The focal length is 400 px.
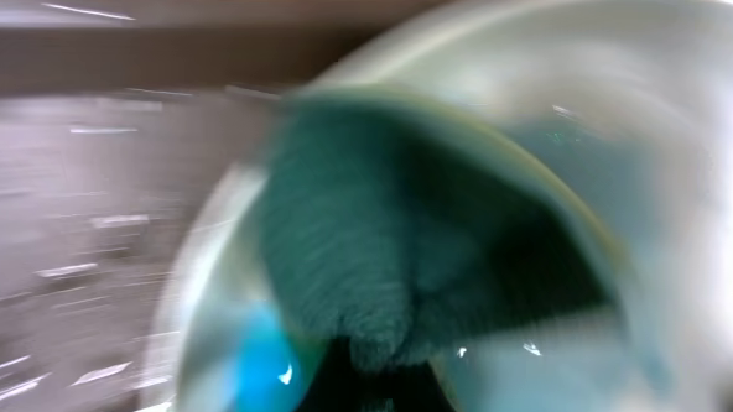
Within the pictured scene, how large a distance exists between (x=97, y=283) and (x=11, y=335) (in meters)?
0.019

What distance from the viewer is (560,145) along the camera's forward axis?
111 millimetres

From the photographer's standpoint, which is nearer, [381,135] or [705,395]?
[381,135]

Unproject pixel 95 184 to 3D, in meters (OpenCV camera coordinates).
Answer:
(-0.055, -0.004, 0.082)

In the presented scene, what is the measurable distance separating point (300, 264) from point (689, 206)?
0.126 m

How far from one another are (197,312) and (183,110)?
4.5 cm

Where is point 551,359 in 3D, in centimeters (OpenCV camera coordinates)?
(5.8, 4.8, 12.4)

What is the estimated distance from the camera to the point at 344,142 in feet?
0.301

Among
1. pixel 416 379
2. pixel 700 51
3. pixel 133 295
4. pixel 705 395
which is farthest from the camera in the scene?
pixel 705 395

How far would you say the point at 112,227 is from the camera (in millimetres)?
85

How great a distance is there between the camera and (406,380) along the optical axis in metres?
0.067

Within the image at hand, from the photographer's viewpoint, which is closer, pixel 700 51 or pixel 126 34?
pixel 126 34

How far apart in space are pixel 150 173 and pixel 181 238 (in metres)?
0.015

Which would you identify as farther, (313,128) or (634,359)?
(634,359)

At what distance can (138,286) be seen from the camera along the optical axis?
0.089 meters

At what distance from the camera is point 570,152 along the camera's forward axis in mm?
113

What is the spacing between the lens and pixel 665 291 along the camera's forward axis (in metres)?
0.134

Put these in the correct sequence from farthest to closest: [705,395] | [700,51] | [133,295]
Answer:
[705,395] → [700,51] → [133,295]

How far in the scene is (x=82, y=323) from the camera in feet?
0.287

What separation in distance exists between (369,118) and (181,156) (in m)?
0.041

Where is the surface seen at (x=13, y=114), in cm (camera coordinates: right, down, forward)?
(-6.6, -1.7, 7.7)

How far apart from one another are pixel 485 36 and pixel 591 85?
3.6 centimetres

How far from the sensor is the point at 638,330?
13.6cm
